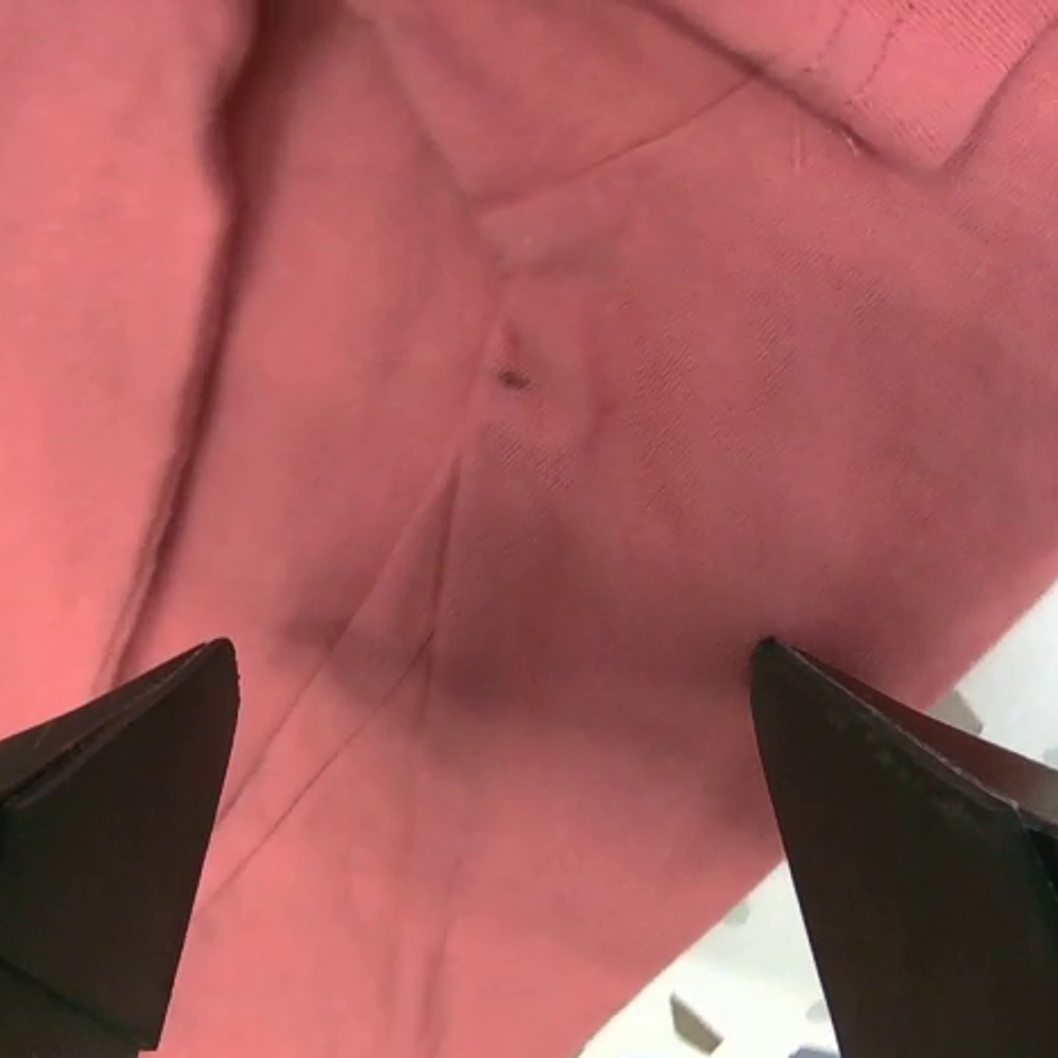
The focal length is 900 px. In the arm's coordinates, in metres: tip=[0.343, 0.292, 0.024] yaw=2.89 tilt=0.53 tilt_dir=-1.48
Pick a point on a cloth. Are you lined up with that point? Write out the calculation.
Cloth: at (495, 361)
Spot straight below the gripper: (504, 637)
Error right in the picture: about -0.001 m
Error up in the picture: about 0.049 m
Picture right, in the arm's axes = (cos(yaw), sin(yaw)) = (cos(2.89), sin(2.89)) = (-0.969, 0.249)
Picture up, in the arm's axes = (-sin(yaw), cos(yaw)) = (-0.249, -0.969)
Move = error right * picture right + error up * picture up = -0.001 * (-0.969, 0.249) + 0.049 * (-0.249, -0.969) = (-0.011, -0.048) m
New position = tip + move = (0.343, 0.292) + (-0.011, -0.048) = (0.332, 0.244) m
Length of the move = sqrt((-0.011)^2 + (-0.048)^2) = 0.049 m
Lined up (within 0.02 m)? 0.049 >= 0.02, so no
